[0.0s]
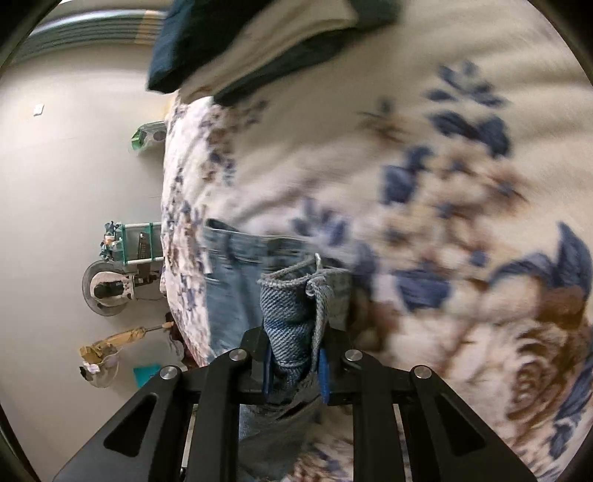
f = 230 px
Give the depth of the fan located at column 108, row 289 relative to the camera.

about 1253mm

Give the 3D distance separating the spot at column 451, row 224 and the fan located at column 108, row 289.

about 1882mm

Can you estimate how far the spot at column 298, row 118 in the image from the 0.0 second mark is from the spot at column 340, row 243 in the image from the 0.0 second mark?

about 136mm

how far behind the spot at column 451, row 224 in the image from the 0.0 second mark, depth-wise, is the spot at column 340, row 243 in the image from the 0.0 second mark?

about 68mm

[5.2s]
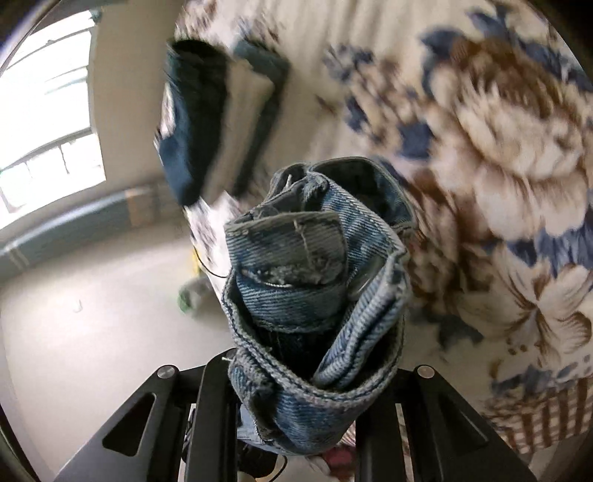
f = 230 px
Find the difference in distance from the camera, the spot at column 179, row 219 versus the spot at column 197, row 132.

about 1833mm

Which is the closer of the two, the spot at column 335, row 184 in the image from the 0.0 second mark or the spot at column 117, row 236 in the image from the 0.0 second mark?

the spot at column 335, row 184 in the image from the 0.0 second mark

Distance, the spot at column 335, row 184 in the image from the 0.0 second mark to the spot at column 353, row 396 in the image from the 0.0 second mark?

about 163mm

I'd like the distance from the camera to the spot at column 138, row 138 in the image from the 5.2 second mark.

about 1254mm

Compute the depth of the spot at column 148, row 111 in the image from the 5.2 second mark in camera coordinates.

about 1123mm

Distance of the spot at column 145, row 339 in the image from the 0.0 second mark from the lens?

about 1578mm

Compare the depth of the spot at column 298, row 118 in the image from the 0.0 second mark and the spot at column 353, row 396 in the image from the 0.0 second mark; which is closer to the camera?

the spot at column 353, row 396 in the image from the 0.0 second mark

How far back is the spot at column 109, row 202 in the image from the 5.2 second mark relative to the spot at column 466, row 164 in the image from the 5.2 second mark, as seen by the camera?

about 1246mm

